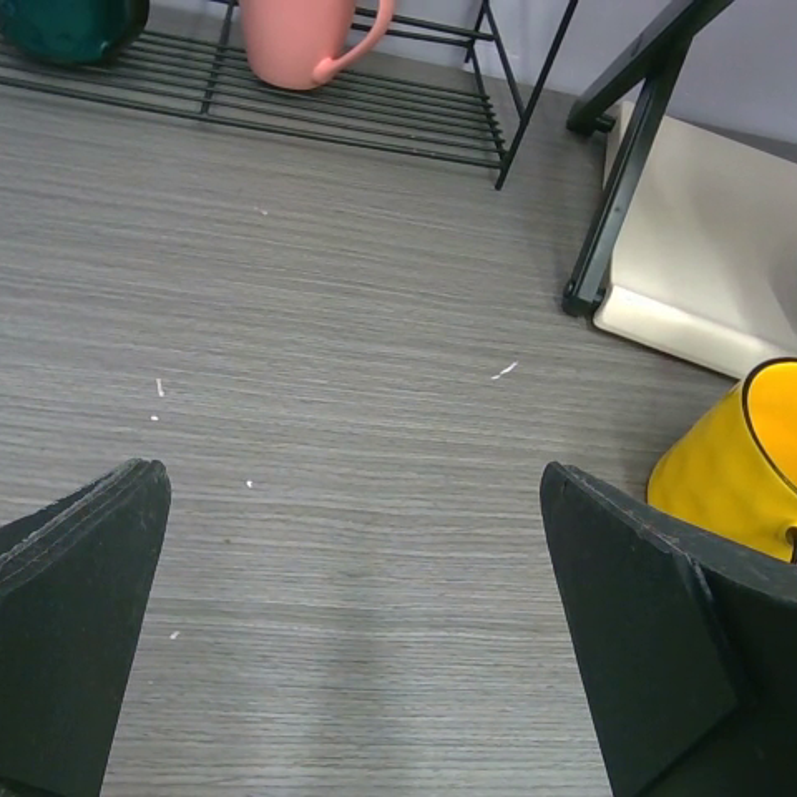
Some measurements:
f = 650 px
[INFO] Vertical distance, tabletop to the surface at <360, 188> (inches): 0
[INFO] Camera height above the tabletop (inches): 10
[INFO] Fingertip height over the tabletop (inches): 5
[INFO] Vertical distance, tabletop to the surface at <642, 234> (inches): 1
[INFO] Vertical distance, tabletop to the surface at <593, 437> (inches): 0
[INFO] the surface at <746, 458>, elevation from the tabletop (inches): 3
